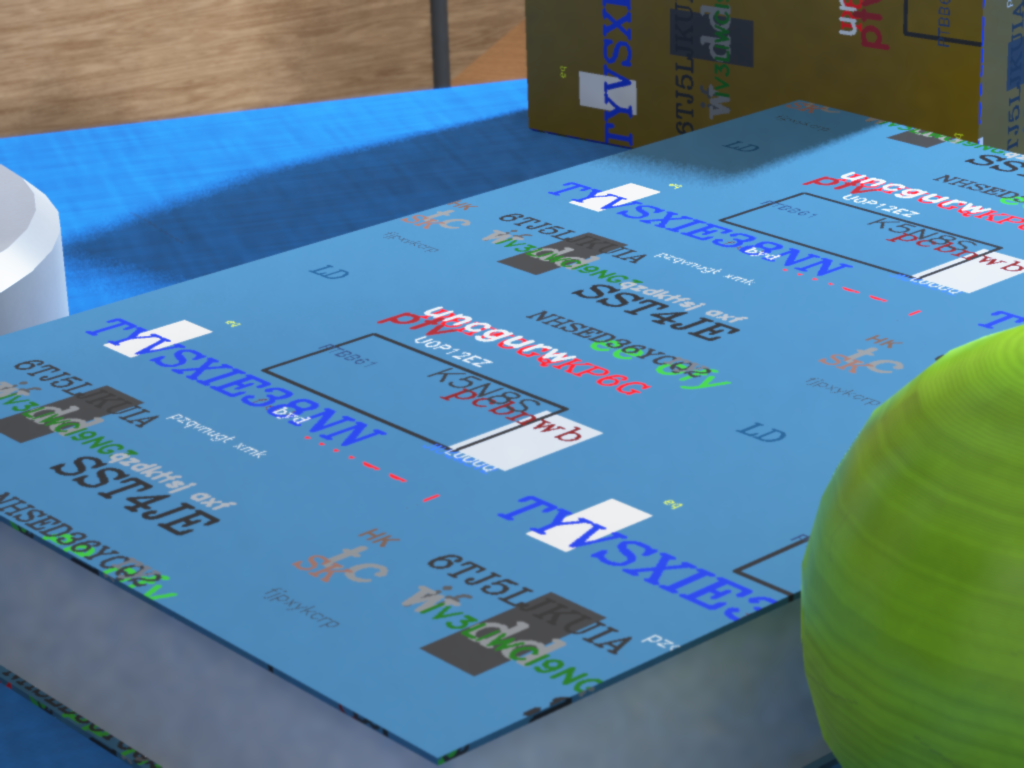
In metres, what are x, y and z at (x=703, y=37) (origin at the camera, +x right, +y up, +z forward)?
(0.043, 0.078, 0.595)

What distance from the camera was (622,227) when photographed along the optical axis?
475mm

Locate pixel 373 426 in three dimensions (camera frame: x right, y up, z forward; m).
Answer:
(-0.021, -0.006, 0.392)

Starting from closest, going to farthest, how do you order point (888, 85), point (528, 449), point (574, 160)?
point (528, 449)
point (888, 85)
point (574, 160)

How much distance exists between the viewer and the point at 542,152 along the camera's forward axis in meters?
0.619

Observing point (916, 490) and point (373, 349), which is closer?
point (916, 490)

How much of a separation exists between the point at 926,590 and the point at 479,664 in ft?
0.199

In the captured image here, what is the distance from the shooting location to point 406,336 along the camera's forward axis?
1.400 feet

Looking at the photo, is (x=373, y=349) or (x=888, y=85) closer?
(x=373, y=349)

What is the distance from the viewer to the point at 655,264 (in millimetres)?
456

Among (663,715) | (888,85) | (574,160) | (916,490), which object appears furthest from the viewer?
(574,160)

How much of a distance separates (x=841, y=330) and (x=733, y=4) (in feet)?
0.593

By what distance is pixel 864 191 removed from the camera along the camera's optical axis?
49.1 cm

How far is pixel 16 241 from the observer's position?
0.458 meters

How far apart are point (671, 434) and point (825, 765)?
0.193 ft

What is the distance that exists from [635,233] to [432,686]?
0.171m

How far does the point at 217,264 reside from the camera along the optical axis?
551 millimetres

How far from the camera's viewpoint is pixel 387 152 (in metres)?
0.623

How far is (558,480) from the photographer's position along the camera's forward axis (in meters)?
0.371

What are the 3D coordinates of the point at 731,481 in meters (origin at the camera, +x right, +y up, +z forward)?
(0.031, -0.014, 0.369)

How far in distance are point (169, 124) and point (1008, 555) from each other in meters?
0.403

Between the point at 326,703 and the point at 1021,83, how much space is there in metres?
0.302

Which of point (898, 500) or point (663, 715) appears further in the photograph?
point (663, 715)
